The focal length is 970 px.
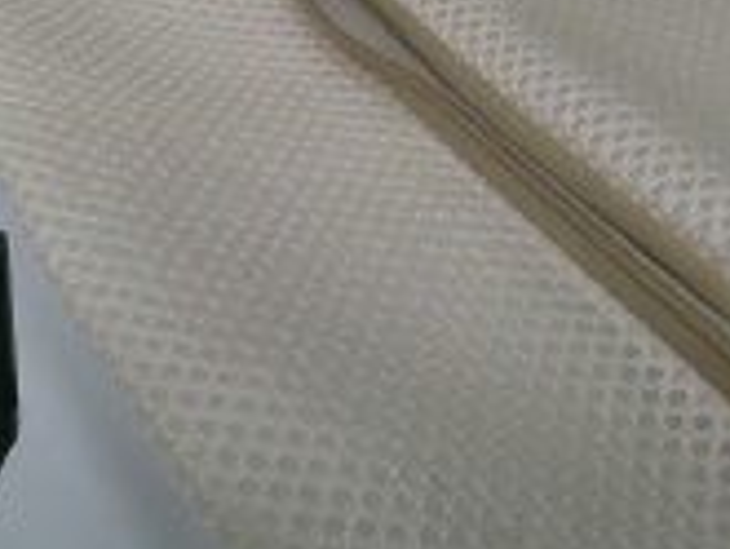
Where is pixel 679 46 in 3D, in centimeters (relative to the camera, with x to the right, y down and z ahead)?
(6.4, -4.7, 20.1)

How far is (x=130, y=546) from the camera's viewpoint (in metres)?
0.14

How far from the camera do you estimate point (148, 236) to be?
0.16 metres

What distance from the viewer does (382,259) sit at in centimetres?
16.4

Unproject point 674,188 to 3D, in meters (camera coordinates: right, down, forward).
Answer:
(0.051, -0.015, 0.162)

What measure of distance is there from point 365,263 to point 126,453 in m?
0.05

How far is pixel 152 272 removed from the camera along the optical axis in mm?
155

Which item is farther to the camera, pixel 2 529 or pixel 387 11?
pixel 387 11

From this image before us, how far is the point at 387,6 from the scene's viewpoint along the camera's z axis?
0.19 m

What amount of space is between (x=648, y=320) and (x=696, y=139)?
3.4 centimetres

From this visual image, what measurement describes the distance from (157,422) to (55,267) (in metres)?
0.03

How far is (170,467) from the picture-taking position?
140 millimetres

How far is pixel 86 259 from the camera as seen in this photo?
15.5cm

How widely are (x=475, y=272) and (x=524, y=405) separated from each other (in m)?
0.03

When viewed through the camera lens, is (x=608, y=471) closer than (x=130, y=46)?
Yes

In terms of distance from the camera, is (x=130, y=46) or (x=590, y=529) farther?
(x=130, y=46)

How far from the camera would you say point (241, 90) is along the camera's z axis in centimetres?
18.6

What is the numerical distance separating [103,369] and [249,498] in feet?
0.10

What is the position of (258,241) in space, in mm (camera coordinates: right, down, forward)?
(-18, -6, 163)

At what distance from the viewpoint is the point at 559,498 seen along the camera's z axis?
5.53 inches

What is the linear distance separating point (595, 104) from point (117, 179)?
0.281 feet
